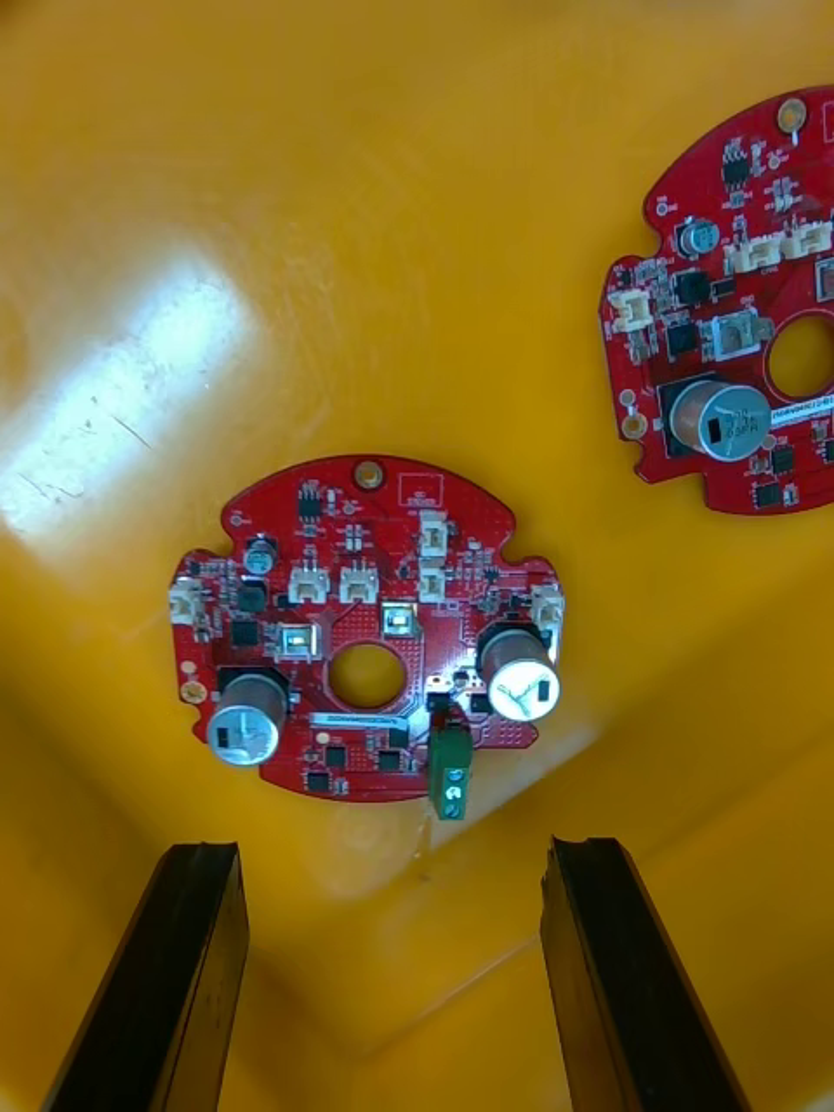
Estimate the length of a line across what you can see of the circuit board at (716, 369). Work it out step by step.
Physical size ≈ 8.2 cm
Endpoints: (716, 127), (716, 508)
Size in the image = 508 − 127 = 381 px
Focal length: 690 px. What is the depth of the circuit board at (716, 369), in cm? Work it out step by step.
Distance = focal length × physical size / size in the image = 690 × 8.2 / 381 = 14.9 cm
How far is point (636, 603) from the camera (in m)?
0.172
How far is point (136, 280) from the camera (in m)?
0.155
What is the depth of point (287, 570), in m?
0.156
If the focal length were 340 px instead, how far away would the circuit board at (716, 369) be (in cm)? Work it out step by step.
Distance = focal length × physical size / size in the image = 340 × 8.2 / 381 = 7.3 cm
